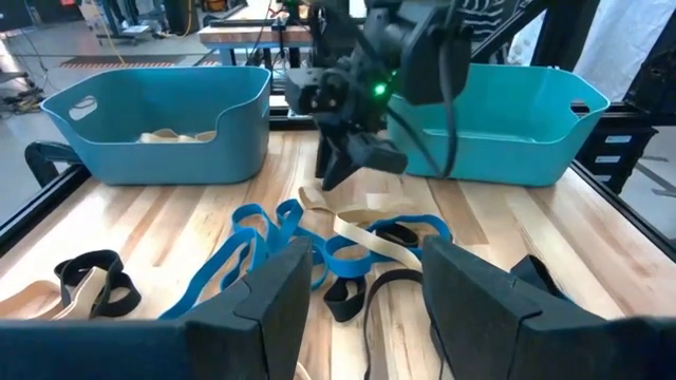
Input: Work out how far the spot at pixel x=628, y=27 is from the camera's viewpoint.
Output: 2233 millimetres
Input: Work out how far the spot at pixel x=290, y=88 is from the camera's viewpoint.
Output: 336 millimetres
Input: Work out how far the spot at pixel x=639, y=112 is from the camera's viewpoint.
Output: 643 millimetres
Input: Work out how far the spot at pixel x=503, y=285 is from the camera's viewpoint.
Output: 71 millimetres
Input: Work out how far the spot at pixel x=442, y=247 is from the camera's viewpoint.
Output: 94 millimetres
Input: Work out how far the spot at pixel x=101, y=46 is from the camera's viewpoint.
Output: 4699 millimetres
